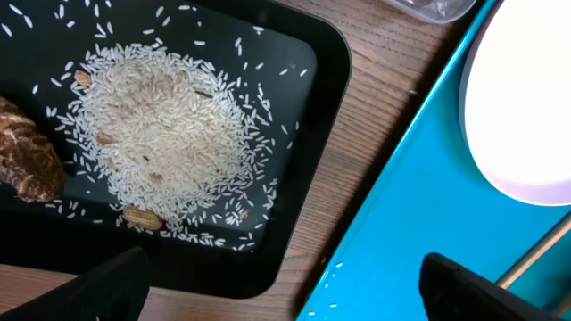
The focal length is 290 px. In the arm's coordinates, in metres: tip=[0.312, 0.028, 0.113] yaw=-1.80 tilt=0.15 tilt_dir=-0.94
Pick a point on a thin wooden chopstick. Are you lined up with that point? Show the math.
Thin wooden chopstick: at (516, 273)
Going straight down, the gripper lands at: (269, 153)
Error right in the picture ≈ 0.234 m
Error up in the picture ≈ -0.125 m
Picture right, in the arm's axes = (cos(yaw), sin(yaw)) = (cos(-1.80), sin(-1.80)) = (-0.227, -0.974)
Picture up, in the arm's axes = (-sin(yaw), cos(yaw)) = (0.974, -0.227)
Move = error right × picture right + error up × picture up = 0.234 × (-0.227, -0.974) + (-0.125) × (0.974, -0.227) = (-0.175, -0.200) m
Goal = tip + move = (0.312, 0.028) + (-0.175, -0.200) = (0.137, -0.172) m
Length of the move = √((-0.175)² + (-0.200)²) = 0.266 m
Lined up (within 0.02 m)? 0.266 ≥ 0.02, so no
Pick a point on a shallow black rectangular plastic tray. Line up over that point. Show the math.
Shallow black rectangular plastic tray: at (50, 242)
Going straight down, the gripper lands at: (269, 153)
Error right in the picture ≈ -0.154 m
Error up in the picture ≈ -0.059 m
Picture right, in the arm's axes = (cos(yaw), sin(yaw)) = (cos(-1.80), sin(-1.80)) = (-0.227, -0.974)
Picture up, in the arm's axes = (-sin(yaw), cos(yaw)) = (0.974, -0.227)
Move = error right × picture right + error up × picture up = -0.154 × (-0.227, -0.974) + (-0.059) × (0.974, -0.227) = (-0.023, 0.163) m
Goal = tip + move = (0.312, 0.028) + (-0.023, 0.163) = (0.289, 0.191) m
Length of the move = √((-0.023)² + 0.163²) = 0.165 m
Lined up to begin with (within 0.02 m)? 0.165 ≥ 0.02, so no
